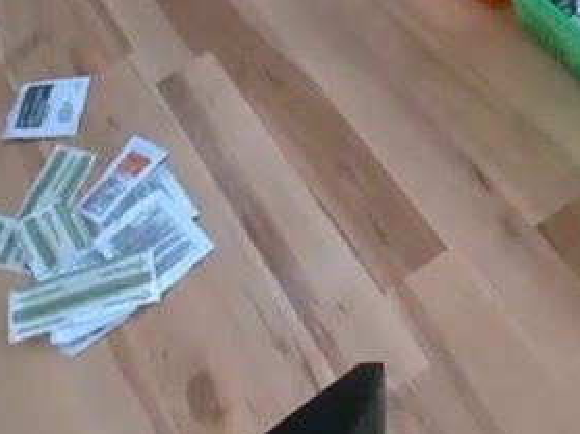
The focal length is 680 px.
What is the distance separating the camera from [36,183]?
1.588ft

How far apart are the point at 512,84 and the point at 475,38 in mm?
45

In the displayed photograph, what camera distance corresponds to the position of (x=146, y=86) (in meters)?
0.50

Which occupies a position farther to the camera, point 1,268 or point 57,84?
point 57,84

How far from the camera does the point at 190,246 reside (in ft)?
1.36

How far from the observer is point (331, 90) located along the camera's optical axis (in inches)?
17.39

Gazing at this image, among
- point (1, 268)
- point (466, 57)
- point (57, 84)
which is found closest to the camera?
point (466, 57)

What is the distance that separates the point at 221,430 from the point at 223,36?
0.28 meters

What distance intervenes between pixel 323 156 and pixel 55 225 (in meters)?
0.17

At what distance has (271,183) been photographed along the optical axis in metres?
0.42

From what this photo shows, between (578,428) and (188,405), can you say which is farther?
(188,405)

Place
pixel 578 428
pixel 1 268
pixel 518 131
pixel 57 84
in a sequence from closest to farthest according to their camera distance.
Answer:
pixel 578 428 < pixel 518 131 < pixel 1 268 < pixel 57 84

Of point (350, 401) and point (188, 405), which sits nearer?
point (350, 401)

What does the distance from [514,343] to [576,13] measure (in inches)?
7.42

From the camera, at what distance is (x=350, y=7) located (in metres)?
0.47

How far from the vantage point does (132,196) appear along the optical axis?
446mm

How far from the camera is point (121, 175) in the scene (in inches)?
18.13

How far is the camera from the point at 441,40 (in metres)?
0.43

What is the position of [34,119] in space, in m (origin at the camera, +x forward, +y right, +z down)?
(0.512, -0.170, -0.065)

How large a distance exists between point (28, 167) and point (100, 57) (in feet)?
0.31

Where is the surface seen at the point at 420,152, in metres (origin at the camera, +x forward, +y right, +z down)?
(0.396, 0.078, -0.038)

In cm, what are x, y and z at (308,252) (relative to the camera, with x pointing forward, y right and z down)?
(38.9, 1.2, 2.0)

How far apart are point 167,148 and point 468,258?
0.21 metres
